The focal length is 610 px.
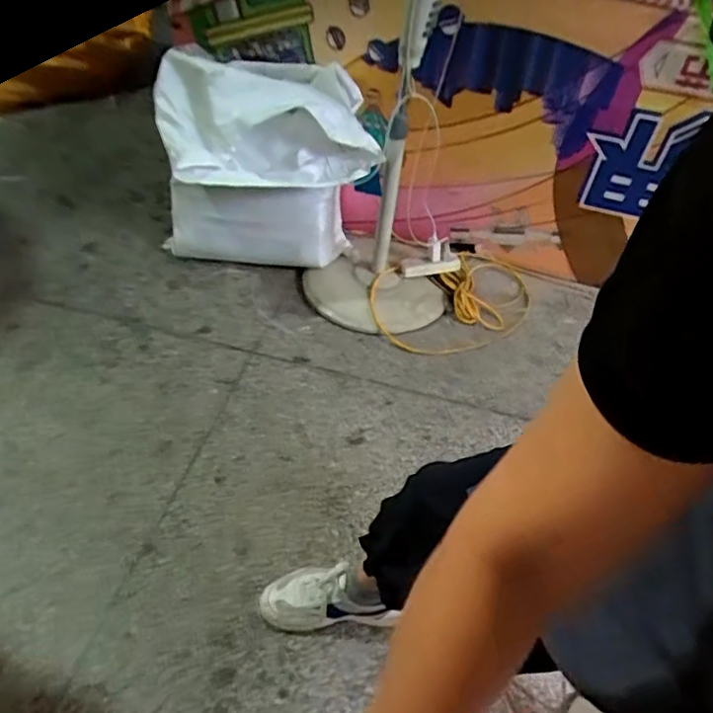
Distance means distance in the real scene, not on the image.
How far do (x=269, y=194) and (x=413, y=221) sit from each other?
447 millimetres

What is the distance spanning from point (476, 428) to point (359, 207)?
768 mm

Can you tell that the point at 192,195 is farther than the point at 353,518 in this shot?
Yes

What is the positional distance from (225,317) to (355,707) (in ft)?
2.98

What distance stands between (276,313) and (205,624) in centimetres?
75.7

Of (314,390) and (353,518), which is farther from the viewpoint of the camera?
(314,390)

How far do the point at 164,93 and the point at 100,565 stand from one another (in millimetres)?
1010

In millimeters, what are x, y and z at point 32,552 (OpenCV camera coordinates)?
(-547, 331, 1021)

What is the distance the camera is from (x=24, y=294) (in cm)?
141.5

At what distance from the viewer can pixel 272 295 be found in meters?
1.53

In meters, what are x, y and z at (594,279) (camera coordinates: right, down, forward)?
(0.672, -0.216, 1.706)

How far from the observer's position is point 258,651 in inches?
37.11

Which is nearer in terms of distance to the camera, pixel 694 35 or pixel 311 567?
pixel 311 567

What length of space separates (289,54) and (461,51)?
0.41m

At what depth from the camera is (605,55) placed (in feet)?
4.01

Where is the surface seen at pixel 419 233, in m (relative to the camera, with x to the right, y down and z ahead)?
(0.173, -0.339, 1.667)

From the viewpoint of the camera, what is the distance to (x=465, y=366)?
142.8cm

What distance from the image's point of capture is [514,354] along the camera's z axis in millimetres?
1492

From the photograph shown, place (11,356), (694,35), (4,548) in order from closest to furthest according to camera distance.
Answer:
(4,548) < (694,35) < (11,356)

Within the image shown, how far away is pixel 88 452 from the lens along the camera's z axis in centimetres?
114.8

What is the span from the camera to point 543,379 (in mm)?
1416

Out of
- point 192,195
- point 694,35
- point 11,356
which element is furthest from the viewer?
point 192,195

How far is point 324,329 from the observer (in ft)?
4.87
